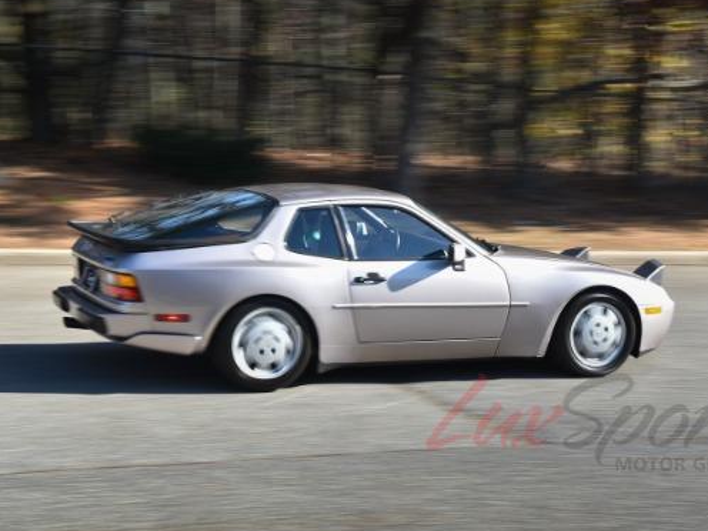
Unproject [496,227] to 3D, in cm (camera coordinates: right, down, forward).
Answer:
(192, -51, 3078)

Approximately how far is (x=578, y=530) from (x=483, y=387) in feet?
17.0

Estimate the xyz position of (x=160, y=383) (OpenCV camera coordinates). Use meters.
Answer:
(-1.24, 0.75, 14.63)

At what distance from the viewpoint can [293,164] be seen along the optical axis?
119 ft

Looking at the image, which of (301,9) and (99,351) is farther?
(301,9)

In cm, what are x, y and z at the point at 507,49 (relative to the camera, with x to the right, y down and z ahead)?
(241, -339, 3575)

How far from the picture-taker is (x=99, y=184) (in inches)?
1280

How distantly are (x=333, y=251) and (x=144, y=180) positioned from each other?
19498 mm

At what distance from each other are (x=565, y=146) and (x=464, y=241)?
21.4 m

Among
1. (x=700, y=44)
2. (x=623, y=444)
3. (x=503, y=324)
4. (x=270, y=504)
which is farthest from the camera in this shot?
(x=700, y=44)

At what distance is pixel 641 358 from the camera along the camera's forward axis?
17159mm

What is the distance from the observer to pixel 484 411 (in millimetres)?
13940

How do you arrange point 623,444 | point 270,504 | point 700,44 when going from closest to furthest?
point 270,504
point 623,444
point 700,44

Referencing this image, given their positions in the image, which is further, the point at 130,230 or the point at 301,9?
the point at 301,9

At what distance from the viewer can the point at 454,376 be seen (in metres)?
15.7

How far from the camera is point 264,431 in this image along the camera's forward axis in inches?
499

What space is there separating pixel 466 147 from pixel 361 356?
21.7 metres

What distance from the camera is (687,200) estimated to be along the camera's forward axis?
35.8 metres

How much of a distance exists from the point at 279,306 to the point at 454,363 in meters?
2.69

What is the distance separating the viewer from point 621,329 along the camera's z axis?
15942mm

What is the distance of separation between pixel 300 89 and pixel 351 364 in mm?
22382

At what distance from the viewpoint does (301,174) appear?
35.4 metres

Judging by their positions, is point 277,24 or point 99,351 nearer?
point 99,351
